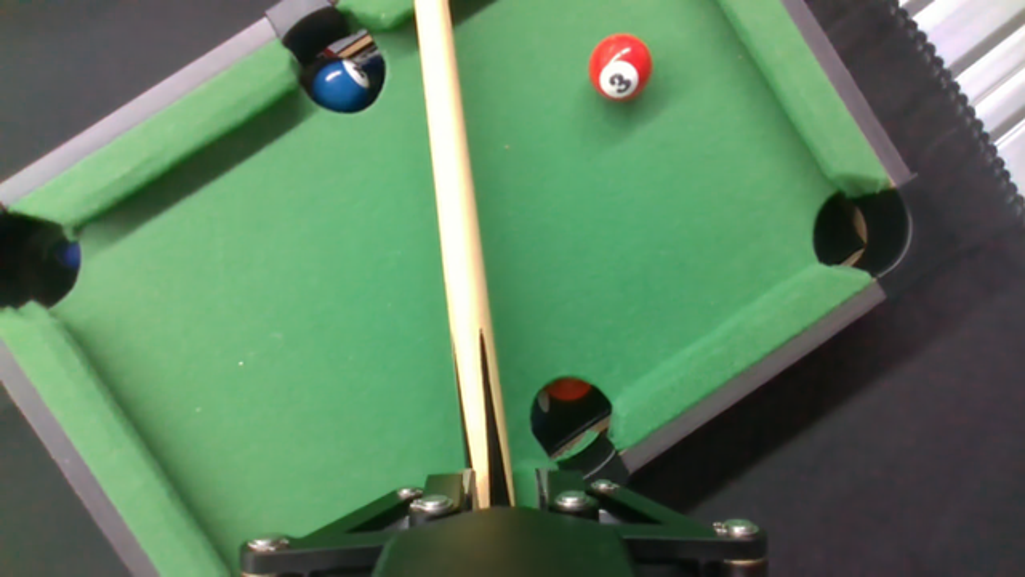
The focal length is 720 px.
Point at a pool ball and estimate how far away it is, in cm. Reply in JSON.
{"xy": [620, 68], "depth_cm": 28.1}
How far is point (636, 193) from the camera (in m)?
0.30
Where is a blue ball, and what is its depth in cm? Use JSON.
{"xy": [340, 84], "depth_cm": 29.9}
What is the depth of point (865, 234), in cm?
32.7
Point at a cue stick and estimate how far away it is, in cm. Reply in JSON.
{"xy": [457, 241], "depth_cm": 27.5}
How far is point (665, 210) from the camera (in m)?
0.31
